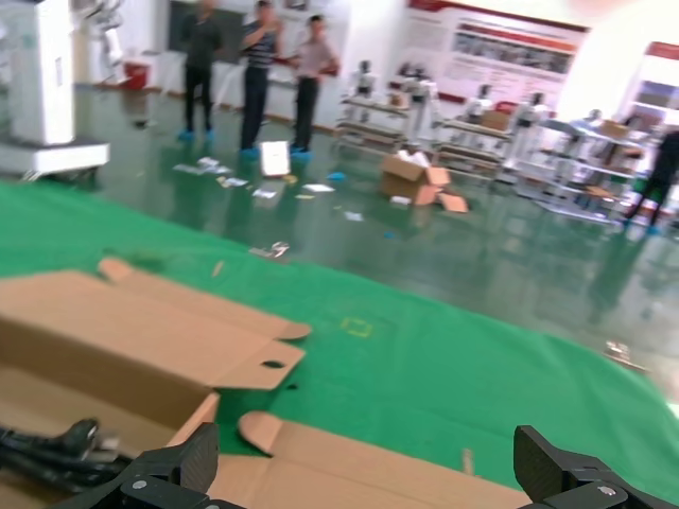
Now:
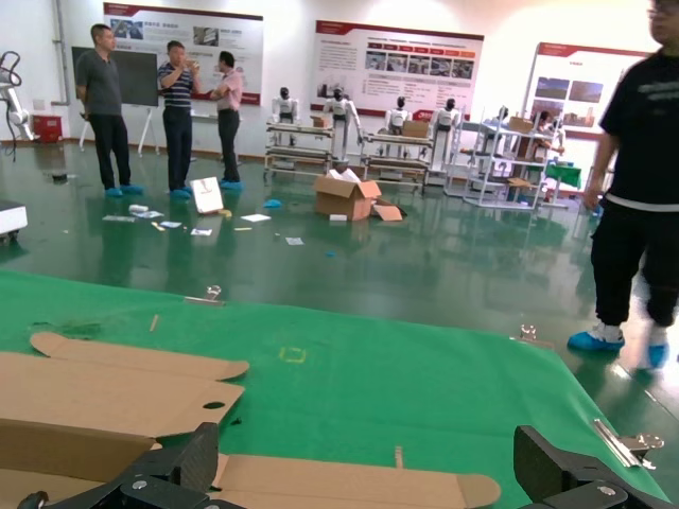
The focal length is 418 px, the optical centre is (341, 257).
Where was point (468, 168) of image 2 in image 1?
[543, 168]
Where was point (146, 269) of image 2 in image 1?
[207, 221]
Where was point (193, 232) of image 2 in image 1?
[256, 193]
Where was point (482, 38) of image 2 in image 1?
[586, 30]
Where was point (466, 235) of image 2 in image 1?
[530, 239]
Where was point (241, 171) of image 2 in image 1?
[312, 140]
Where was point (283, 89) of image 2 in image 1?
[364, 63]
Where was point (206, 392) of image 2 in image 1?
[265, 349]
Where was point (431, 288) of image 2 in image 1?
[486, 288]
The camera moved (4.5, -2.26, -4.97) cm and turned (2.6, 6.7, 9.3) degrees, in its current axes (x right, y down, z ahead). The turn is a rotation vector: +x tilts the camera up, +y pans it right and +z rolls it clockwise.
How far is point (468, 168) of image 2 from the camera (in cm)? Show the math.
Same point in image 1: (543, 168)
Lens distortion: small
Without the rotation = (543, 168) rotated by (-2.6, -6.7, -9.3) degrees = (470, 165)
Shift in y = 165 - 168 = -3 px, too small to triangulate
Depth ≈ 563.4 cm
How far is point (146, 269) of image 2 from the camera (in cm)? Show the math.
Same point in image 1: (207, 221)
Lens distortion: small
Without the rotation = (207, 221) rotated by (-2.6, -6.7, -9.3) degrees = (148, 266)
Shift in y = 266 - 269 = -3 px, too small to triangulate
Depth ≈ 281.7 cm
